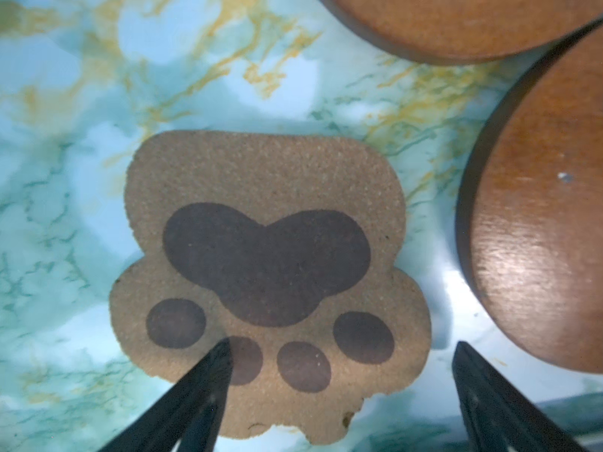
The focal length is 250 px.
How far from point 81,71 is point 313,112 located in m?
0.07

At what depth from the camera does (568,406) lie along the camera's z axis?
9.6 centimetres

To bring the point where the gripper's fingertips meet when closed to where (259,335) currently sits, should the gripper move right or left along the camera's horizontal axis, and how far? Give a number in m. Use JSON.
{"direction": "left", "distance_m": 0.029}

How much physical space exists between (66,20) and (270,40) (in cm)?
6.0

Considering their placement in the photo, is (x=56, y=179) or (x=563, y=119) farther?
(x=56, y=179)

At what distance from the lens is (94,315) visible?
119 millimetres

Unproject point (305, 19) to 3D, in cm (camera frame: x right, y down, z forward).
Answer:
(0.1, -5.4, 6.9)

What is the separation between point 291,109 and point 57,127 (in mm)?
77

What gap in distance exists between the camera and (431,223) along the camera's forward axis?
0.08 m

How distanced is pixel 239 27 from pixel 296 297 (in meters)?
0.08

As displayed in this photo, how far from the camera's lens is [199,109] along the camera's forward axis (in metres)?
0.08

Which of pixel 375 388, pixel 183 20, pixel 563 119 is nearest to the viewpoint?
pixel 563 119

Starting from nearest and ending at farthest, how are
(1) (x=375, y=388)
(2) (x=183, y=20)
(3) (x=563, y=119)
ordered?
(3) (x=563, y=119)
(2) (x=183, y=20)
(1) (x=375, y=388)

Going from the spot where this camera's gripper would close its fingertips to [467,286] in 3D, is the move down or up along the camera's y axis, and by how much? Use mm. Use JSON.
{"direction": "up", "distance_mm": 24}

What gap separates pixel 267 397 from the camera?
4.30 inches

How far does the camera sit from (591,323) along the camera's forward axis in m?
0.07

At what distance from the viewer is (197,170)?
0.09 m

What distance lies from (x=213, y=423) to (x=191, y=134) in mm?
88

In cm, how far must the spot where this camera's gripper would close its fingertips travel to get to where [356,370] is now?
0.9

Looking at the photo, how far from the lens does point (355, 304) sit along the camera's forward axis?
0.290 feet

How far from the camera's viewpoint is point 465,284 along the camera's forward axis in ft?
0.28

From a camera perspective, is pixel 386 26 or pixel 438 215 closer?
pixel 386 26

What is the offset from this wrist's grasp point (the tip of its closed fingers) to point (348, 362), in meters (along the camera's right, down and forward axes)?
(0.004, 0.003, 0.001)

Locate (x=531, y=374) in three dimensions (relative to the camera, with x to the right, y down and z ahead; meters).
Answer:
(0.094, 0.058, 0.094)

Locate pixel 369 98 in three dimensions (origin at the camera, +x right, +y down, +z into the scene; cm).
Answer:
(2.1, -3.6, 7.2)

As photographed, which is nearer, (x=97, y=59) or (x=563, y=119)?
(x=563, y=119)

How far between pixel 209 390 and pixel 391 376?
0.208 ft
